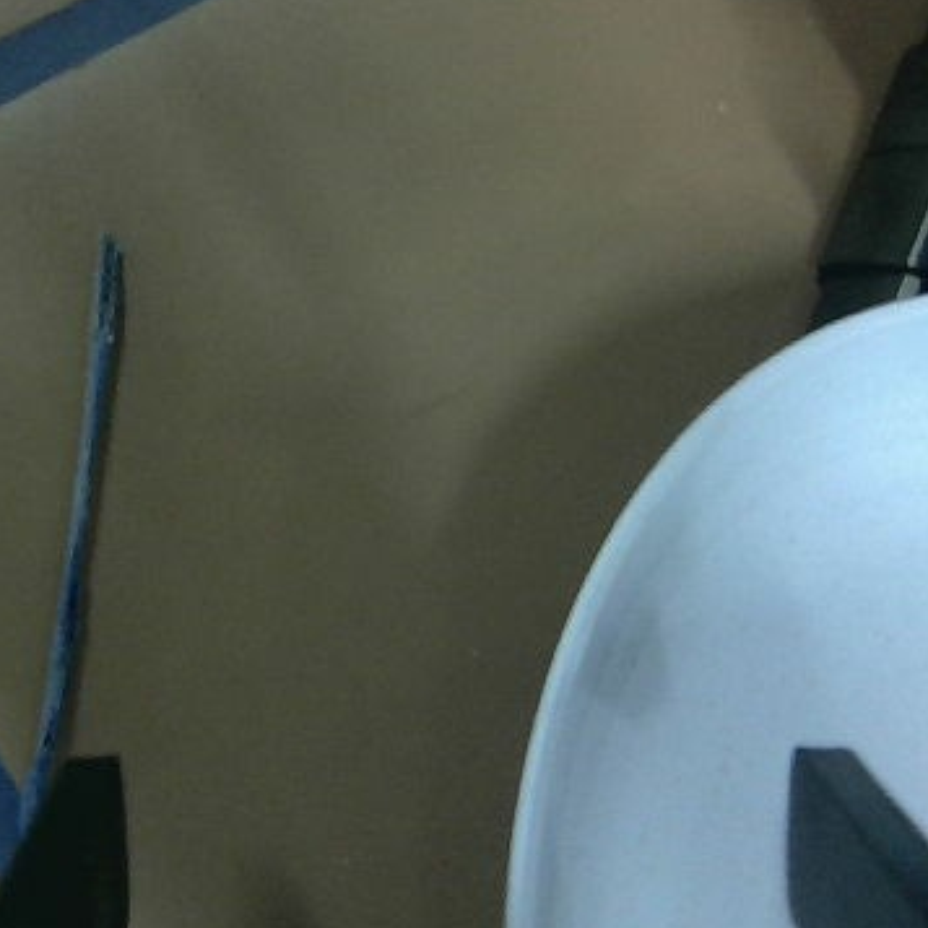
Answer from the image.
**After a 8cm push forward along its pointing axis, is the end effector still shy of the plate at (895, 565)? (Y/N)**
N

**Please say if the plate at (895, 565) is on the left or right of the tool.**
right

